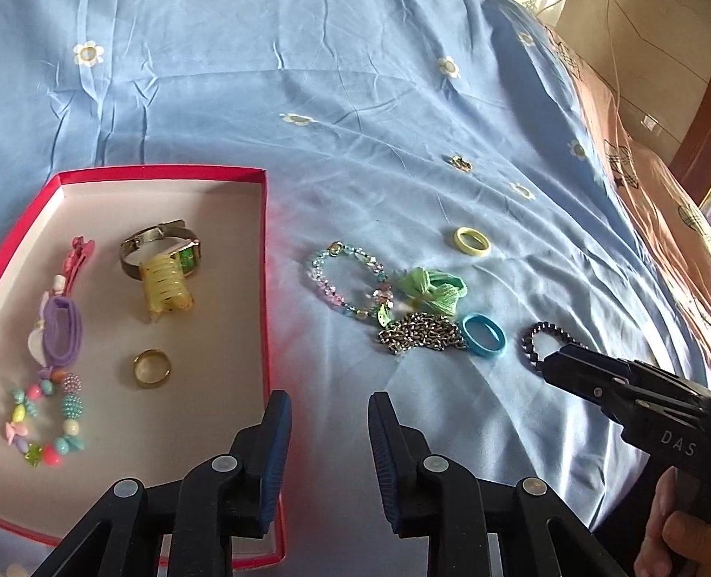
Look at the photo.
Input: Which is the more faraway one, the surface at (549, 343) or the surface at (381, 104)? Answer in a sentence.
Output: The surface at (381, 104) is the more distant one.
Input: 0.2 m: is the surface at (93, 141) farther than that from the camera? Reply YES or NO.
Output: YES
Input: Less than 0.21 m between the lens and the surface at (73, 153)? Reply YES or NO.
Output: NO
